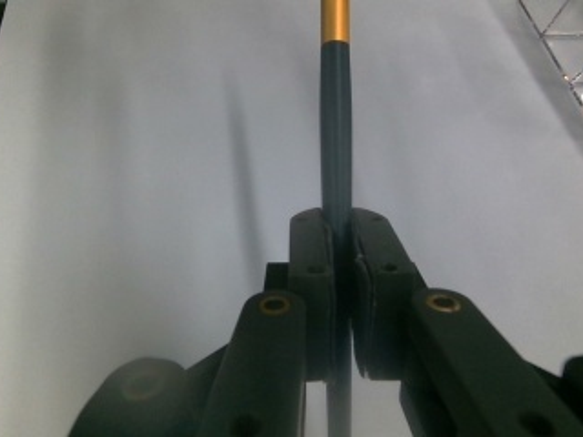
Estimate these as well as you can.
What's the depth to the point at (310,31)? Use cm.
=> 23.4 centimeters
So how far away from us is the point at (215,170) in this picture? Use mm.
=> 188 millimeters
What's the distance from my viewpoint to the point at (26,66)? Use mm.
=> 209 millimeters
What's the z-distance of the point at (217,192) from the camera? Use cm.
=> 18.2 centimeters
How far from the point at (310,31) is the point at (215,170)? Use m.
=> 0.110 meters
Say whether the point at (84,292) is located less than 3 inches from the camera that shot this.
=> no
